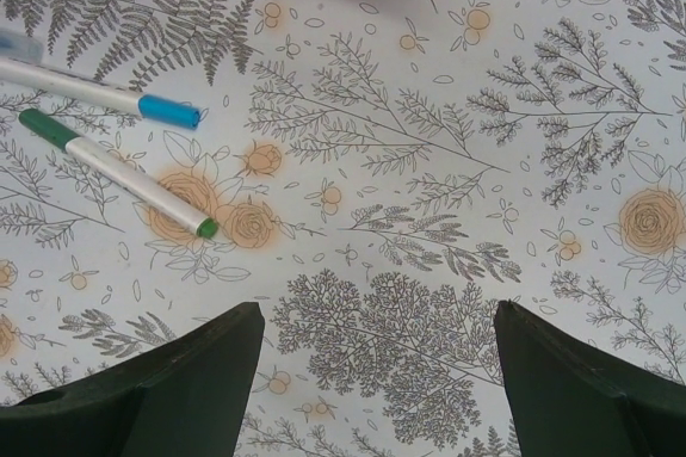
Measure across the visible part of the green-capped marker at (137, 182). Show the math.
True size ~ 12.3 cm
Edge pixels: (23, 111), (215, 232)
Apparent size = sqrt((215 - 23)**2 + (232 - 111)**2) = 227 px
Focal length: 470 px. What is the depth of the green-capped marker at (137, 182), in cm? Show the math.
Distance = focal length * true size / apparent size = 470 * 12.3 / 227 = 25.5 cm
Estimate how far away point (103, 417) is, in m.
0.067
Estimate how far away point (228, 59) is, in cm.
26.6
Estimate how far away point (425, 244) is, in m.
0.279
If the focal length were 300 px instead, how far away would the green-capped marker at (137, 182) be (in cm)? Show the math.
Distance = focal length * true size / apparent size = 300 * 12.3 / 227 = 16.3 cm
